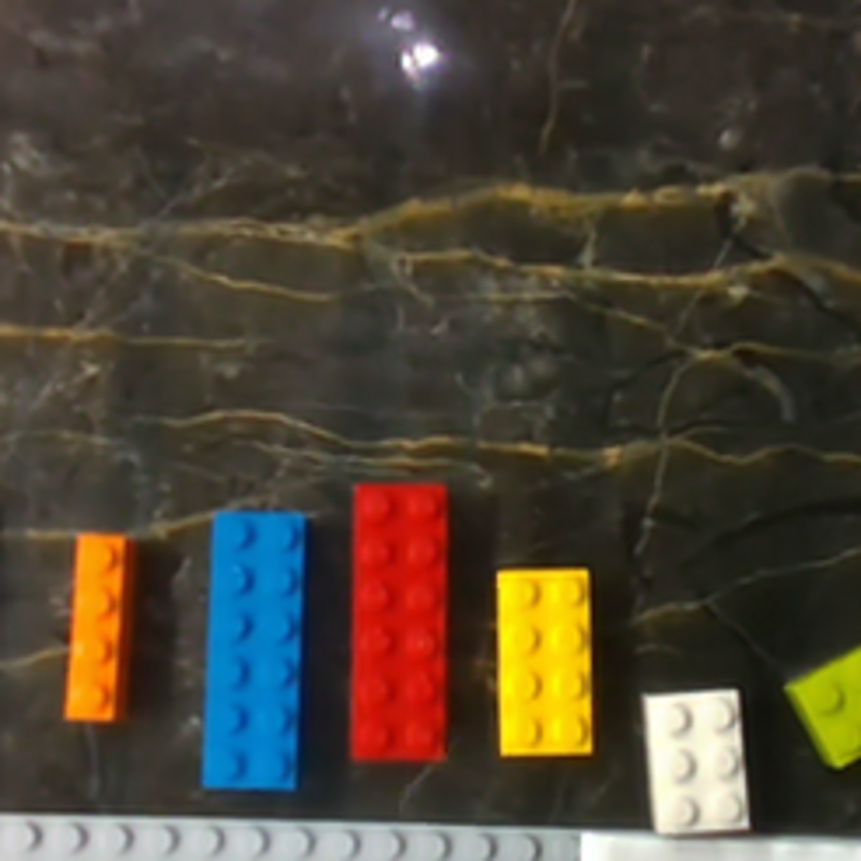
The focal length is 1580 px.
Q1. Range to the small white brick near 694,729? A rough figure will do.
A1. It's roughly 27 cm from the lens.

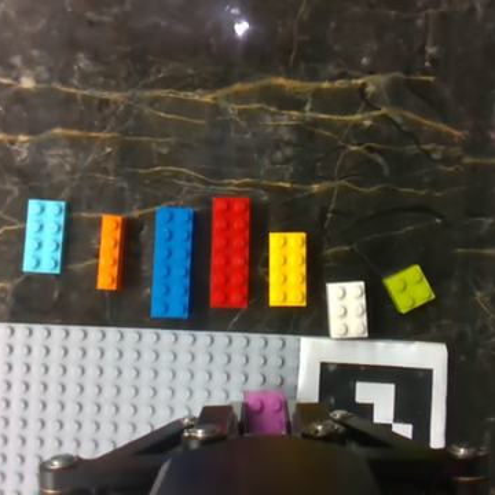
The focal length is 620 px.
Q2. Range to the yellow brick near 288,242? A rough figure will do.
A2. It's roughly 27 cm from the lens.

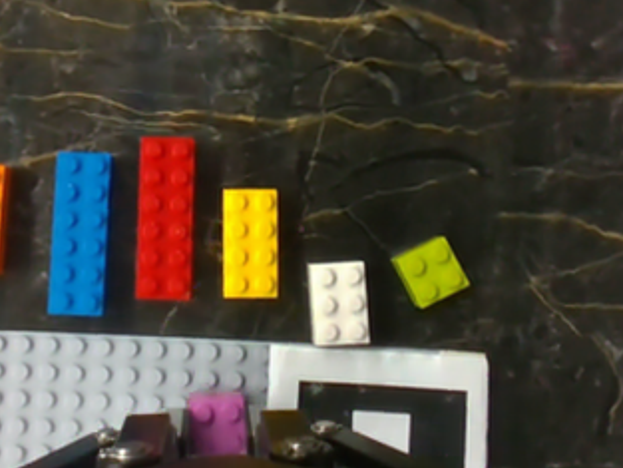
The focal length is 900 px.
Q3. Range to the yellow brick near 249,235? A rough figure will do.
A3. It's roughly 27 cm from the lens.

